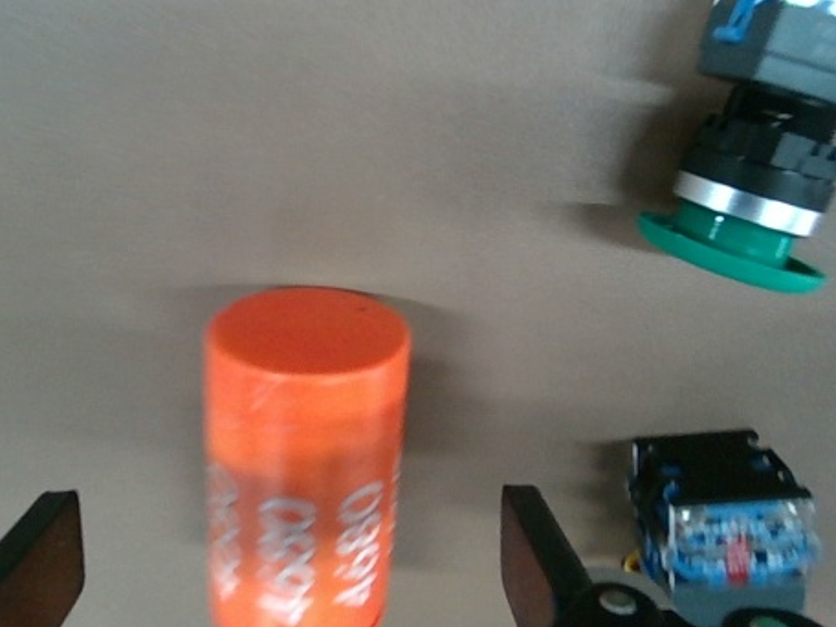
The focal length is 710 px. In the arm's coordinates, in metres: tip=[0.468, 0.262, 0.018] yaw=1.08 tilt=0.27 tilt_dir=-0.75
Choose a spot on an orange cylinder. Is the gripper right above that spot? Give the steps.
Orange cylinder: at (305, 363)
Going straight down, the gripper lands at: (296, 504)
Offset right in the picture ≈ 0.003 m
Offset up in the picture ≈ 0.038 m
Picture right, in the arm's axes = (cos(yaw), sin(yaw)) = (cos(1.08), sin(1.08)) = (0.471, 0.882)
Picture up, in the arm's axes = (-sin(yaw), cos(yaw)) = (-0.882, 0.471)
Move = offset right × picture right + offset up × picture up = 0.003 × (0.471, 0.882) + 0.038 × (-0.882, 0.471) = (-0.032, 0.021) m
New position = tip + move = (0.468, 0.262) + (-0.032, 0.021) = (0.436, 0.283) m
Length of the move = √((-0.032)² + 0.021²) = 0.038 m
Lined up (within 0.02 m)? 0.038 ≥ 0.02, so no
